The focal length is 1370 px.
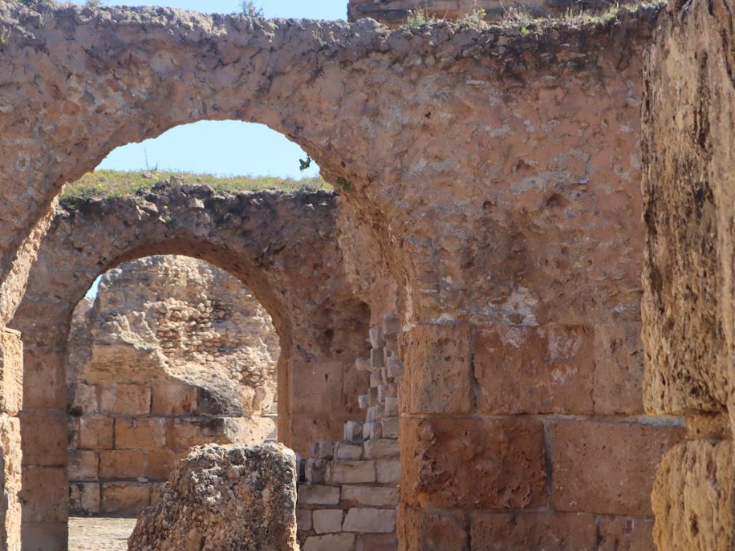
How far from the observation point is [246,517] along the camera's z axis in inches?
216

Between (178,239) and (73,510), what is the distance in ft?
17.6

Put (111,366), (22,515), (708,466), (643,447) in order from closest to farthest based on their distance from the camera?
(708,466)
(643,447)
(22,515)
(111,366)

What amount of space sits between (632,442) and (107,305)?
438 inches

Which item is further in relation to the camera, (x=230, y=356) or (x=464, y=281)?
(x=230, y=356)

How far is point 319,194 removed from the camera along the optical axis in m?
14.0

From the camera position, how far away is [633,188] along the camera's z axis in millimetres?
8005

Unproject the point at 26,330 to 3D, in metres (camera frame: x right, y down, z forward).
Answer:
(-3.25, 0.53, 13.08)

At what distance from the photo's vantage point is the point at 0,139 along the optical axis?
7.77 meters

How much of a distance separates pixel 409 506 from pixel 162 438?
31.9ft

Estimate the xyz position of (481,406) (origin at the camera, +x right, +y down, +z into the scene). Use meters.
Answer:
(0.65, 0.75, 7.87)

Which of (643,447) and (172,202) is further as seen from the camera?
(172,202)

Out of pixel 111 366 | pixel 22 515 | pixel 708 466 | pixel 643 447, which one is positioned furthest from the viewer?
pixel 111 366

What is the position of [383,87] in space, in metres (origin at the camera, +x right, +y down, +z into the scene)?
(0.09, -1.12, 8.07)

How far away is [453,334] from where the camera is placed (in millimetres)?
7921

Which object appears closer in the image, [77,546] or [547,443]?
[547,443]

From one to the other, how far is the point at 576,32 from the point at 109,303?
10.8 metres

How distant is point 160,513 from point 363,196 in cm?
313

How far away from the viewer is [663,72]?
219 centimetres

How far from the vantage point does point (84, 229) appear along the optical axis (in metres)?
13.2

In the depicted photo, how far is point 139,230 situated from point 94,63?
555 centimetres

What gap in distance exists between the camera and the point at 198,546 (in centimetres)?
546

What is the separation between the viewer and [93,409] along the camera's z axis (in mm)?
17406
